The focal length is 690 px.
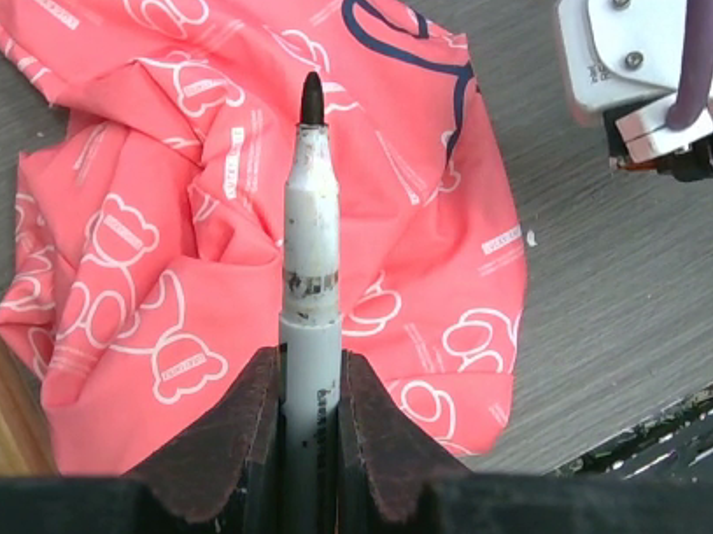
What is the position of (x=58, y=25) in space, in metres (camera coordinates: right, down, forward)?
(-0.146, -0.118, 0.329)

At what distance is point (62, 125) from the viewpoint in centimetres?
36.9

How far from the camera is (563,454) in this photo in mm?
370

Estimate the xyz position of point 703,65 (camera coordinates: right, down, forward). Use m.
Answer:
(0.094, -0.055, 0.193)

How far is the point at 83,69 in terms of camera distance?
1.079 feet

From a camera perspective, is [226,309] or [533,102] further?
[533,102]

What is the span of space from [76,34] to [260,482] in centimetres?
30.9

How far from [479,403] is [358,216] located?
10.5cm

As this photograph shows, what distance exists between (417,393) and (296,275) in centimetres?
23.4

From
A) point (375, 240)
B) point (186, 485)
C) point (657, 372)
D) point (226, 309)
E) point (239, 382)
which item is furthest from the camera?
point (657, 372)

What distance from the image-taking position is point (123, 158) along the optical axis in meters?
0.307

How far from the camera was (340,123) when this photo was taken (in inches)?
13.09

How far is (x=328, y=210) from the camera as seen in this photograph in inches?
3.84

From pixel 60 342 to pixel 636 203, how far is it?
0.312 meters

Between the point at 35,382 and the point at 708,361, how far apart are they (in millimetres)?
358

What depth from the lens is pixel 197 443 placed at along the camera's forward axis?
9.0cm

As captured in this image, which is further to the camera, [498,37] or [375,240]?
[498,37]

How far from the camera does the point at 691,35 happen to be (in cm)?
18.9

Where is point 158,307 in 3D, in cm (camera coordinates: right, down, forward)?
(-8.0, 1.6, 27.3)

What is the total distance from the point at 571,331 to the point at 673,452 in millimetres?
84

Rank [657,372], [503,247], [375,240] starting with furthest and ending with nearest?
1. [657,372]
2. [503,247]
3. [375,240]

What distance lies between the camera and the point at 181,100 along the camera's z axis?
299 mm

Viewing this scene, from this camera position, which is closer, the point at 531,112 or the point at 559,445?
the point at 559,445
